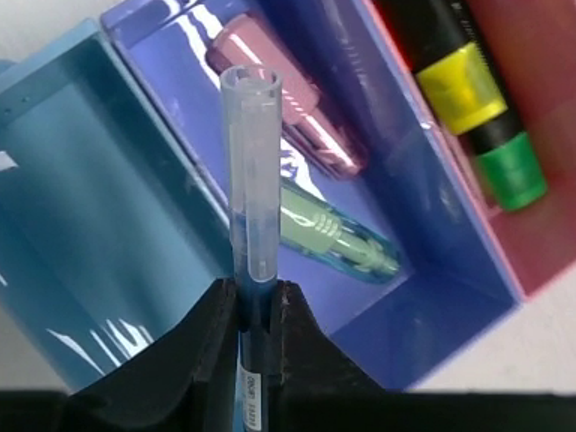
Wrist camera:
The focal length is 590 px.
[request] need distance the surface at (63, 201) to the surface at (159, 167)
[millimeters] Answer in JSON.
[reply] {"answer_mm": 42}
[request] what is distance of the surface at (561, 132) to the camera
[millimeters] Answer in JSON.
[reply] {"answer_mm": 263}
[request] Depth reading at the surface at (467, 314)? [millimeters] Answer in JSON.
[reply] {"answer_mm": 239}
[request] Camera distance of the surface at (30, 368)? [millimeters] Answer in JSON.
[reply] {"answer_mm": 253}
